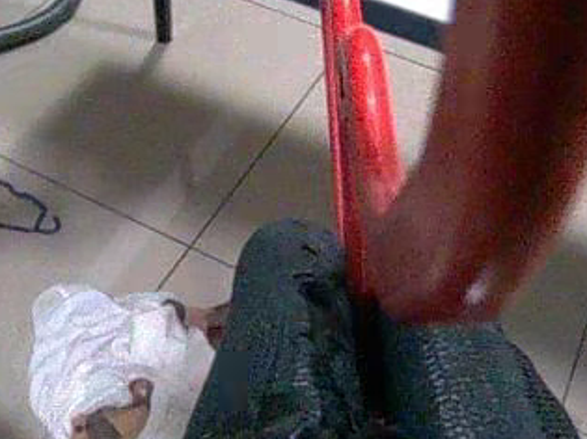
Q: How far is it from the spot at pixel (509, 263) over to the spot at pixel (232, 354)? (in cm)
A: approx. 2.6 cm
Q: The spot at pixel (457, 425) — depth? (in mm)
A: approx. 61 mm
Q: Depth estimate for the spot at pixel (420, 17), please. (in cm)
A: approx. 33.2 cm
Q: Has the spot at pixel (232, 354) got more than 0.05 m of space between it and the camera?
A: yes
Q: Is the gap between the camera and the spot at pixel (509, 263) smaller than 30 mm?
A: no
